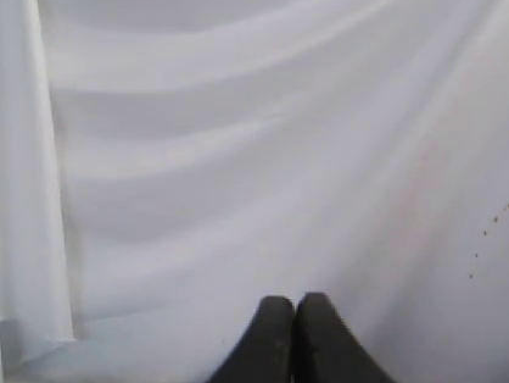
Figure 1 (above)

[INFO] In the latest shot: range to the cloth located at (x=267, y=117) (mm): 805
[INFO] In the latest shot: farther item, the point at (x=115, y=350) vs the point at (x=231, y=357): point at (x=115, y=350)
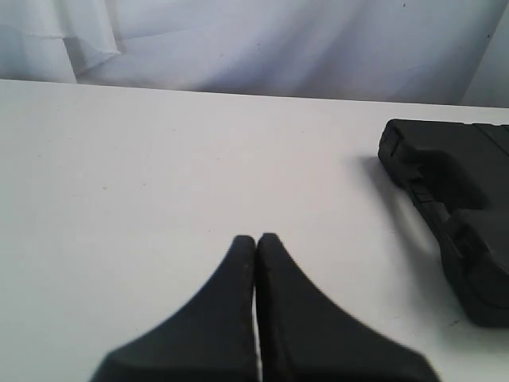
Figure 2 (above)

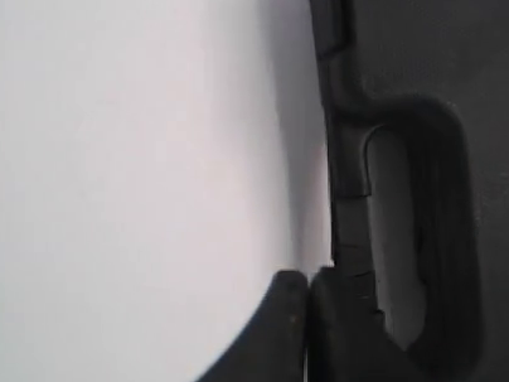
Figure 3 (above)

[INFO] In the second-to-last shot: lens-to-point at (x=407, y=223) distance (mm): 419
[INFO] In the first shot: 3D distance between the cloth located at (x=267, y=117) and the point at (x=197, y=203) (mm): 149
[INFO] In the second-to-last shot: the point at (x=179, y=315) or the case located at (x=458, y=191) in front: point at (x=179, y=315)
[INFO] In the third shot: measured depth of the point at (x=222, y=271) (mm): 294
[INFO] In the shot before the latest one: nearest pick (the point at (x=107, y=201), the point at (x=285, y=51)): point at (x=107, y=201)
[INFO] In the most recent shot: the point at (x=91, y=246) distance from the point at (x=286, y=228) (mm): 90
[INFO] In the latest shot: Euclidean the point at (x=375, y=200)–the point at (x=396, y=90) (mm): 57
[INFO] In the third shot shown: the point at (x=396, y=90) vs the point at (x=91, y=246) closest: point at (x=396, y=90)
